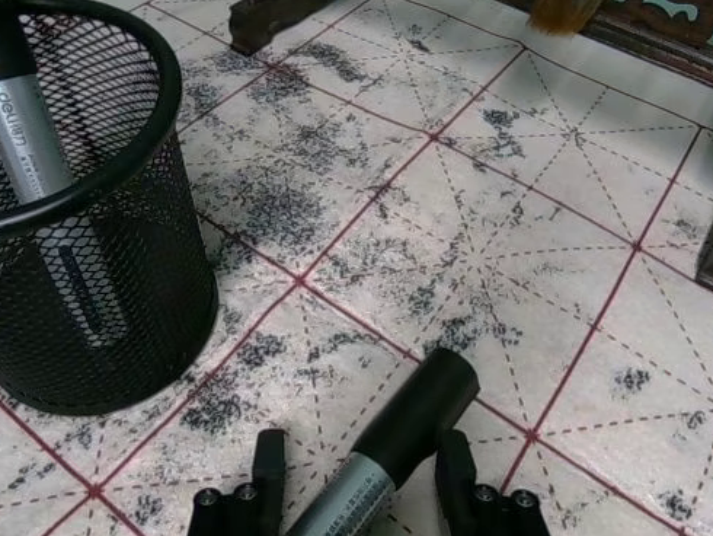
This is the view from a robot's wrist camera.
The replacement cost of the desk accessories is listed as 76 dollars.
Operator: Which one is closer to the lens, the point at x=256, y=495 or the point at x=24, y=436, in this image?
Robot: the point at x=256, y=495
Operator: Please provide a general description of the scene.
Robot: A gripper is positioned around a grey and black marker above a white surface printed with red grid lines, dashed lines and dark speckled marks. To the left stands a black mesh holder with another marker inside it. Parts of dark objects are visible along the far edge of the surface.
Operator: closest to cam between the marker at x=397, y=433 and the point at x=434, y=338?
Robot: the marker at x=397, y=433
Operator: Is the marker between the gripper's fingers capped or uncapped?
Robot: The marker between the gripper's fingers is capped.
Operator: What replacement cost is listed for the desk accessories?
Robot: 76 dollars
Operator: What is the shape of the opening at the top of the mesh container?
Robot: Round
